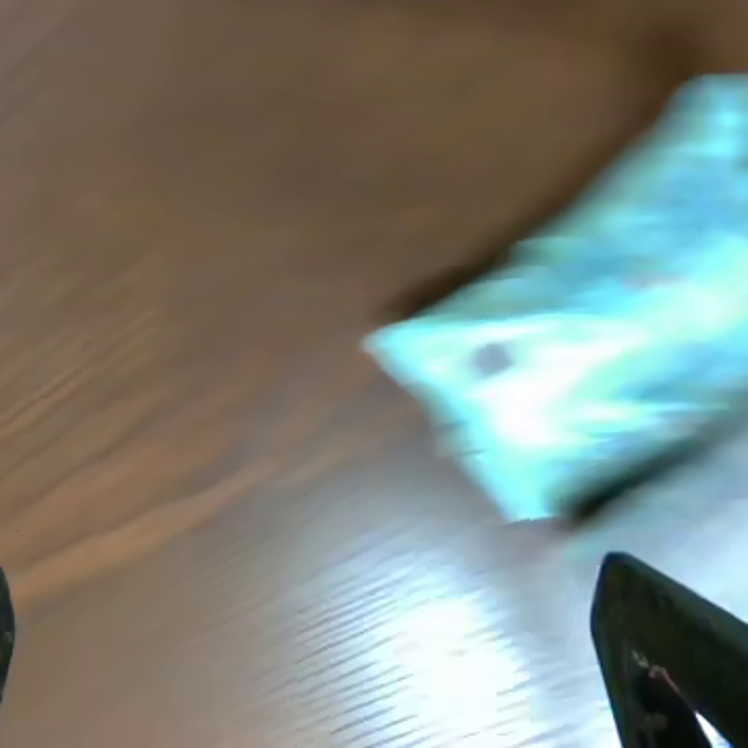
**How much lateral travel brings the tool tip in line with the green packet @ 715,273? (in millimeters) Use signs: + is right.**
+121

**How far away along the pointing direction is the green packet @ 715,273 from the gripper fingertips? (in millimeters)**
116

